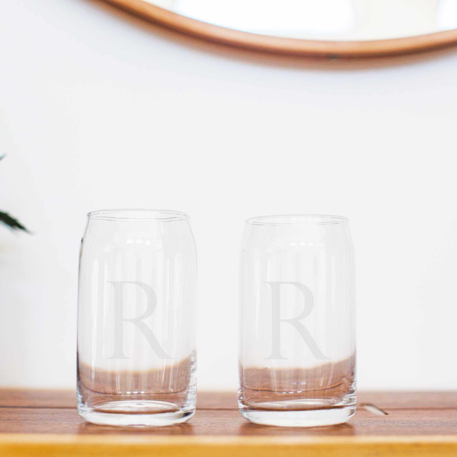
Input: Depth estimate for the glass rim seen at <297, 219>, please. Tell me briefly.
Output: Estimated at 46.1 centimetres.
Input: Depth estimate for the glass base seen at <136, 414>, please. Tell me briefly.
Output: Estimated at 42.2 centimetres.
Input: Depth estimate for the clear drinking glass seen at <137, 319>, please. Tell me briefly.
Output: Estimated at 44.4 centimetres.
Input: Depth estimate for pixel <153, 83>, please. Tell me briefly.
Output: Estimated at 60.1 centimetres.
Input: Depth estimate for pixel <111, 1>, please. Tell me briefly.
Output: Estimated at 58.2 centimetres.
